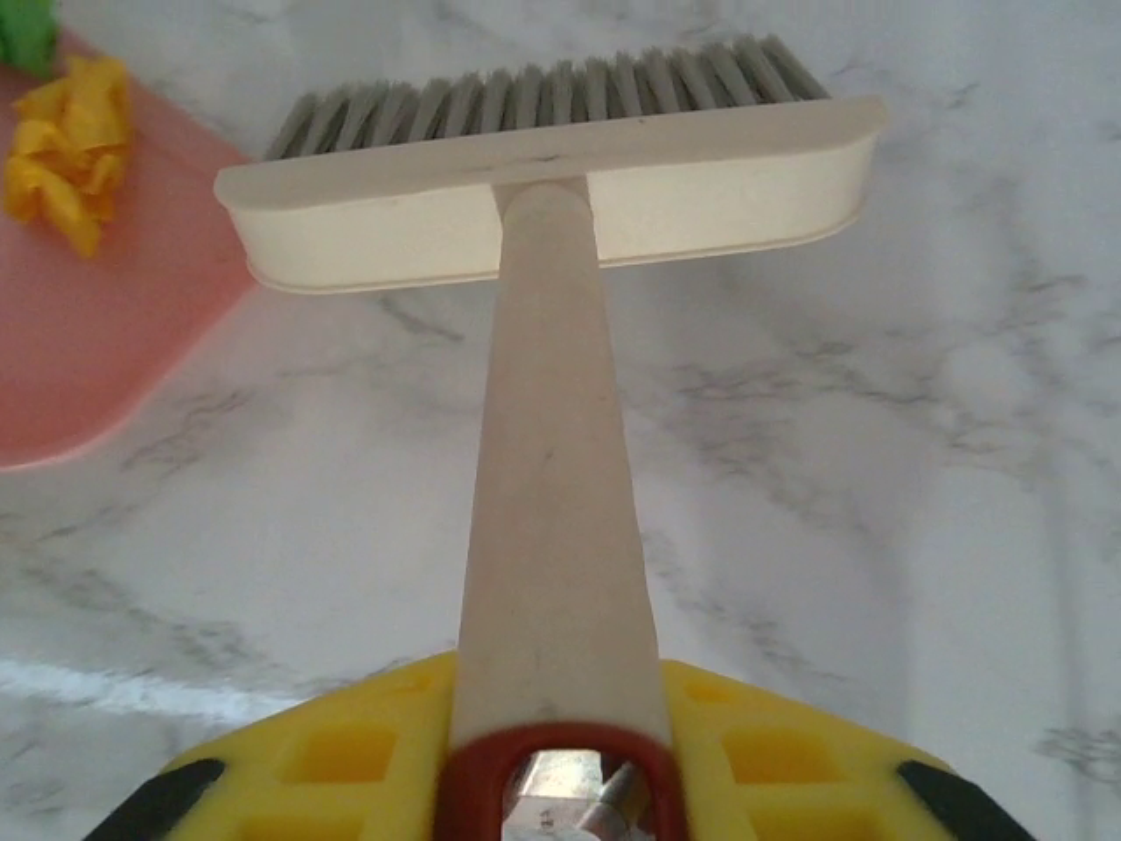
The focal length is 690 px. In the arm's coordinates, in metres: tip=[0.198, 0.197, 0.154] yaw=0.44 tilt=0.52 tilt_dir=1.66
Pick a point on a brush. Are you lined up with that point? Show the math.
Brush: pixel (552, 176)
Going straight down, the gripper lands at: (564, 692)
Offset right in the image ≈ 0.006 m
Offset up in the image ≈ 0.093 m
Image right, in the arm's axes = (cos(yaw), sin(yaw)) = (cos(0.44), sin(0.44)) = (0.905, 0.426)
Image up, in the arm's axes = (-sin(yaw), cos(yaw)) = (-0.426, 0.905)
Move = offset right × image right + offset up × image up = 0.006 × (0.905, 0.426) + 0.093 × (-0.426, 0.905) = (-0.034, 0.087) m
Goal = tip + move = (0.198, 0.197) + (-0.034, 0.087) = (0.164, 0.284) m
Length of the move = √((-0.034)² + 0.087²) = 0.093 m
Lined up (within 0.02 m)? 0.093 ≥ 0.02, so no
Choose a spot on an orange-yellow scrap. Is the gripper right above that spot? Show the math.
Orange-yellow scrap: pixel (70, 149)
Going straight down, the gripper lands at: (564, 692)
Offset right in the image ≈ -0.121 m
Offset up in the image ≈ 0.120 m
Image right, in the arm's axes = (cos(yaw), sin(yaw)) = (cos(0.44), sin(0.44)) = (0.905, 0.426)
Image up, in the arm's axes = (-sin(yaw), cos(yaw)) = (-0.426, 0.905)
Move = offset right × image right + offset up × image up = -0.121 × (0.905, 0.426) + 0.120 × (-0.426, 0.905) = (-0.161, 0.057) m
Goal = tip + move = (0.198, 0.197) + (-0.161, 0.057) = (0.037, 0.254) m
Length of the move = √((-0.161)² + 0.057²) = 0.171 m
Lined up (within 0.02 m)? 0.171 ≥ 0.02, so no
